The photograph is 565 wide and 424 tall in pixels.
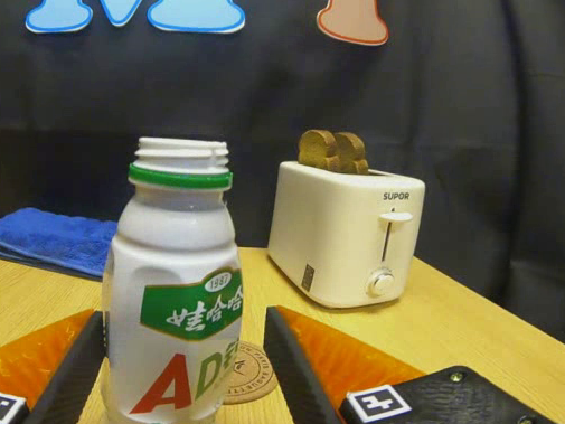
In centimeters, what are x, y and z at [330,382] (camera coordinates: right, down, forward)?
(1.9, 6.2, 10.3)

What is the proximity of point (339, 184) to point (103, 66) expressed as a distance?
1.262 ft

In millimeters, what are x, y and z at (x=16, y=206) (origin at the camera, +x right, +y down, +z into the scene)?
(-436, 4, 473)

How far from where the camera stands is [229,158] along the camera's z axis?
0.528 meters

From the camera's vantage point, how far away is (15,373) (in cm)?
8.0

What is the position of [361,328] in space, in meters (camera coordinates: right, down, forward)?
(0.091, 0.141, 0.362)

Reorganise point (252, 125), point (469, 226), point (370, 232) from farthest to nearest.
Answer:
1. point (469, 226)
2. point (252, 125)
3. point (370, 232)

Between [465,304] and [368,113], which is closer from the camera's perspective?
[465,304]

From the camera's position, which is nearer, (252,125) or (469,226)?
(252,125)

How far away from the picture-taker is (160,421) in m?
0.133

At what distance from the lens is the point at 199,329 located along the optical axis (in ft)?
0.408

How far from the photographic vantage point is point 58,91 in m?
0.424

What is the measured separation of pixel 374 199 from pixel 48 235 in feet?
1.289

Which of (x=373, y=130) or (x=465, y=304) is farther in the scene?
(x=373, y=130)

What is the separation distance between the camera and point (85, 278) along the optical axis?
37.0 cm

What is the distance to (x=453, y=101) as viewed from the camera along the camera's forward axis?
1.925ft

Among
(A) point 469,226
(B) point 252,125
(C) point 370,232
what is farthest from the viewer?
(A) point 469,226

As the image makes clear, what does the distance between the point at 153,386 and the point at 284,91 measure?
49.3 centimetres

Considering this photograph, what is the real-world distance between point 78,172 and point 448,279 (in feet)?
1.974

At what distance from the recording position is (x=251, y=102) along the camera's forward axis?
0.509m

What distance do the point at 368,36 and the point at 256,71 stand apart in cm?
21.8

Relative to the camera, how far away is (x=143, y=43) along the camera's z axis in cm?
43.7

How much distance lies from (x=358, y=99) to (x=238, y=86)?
203mm
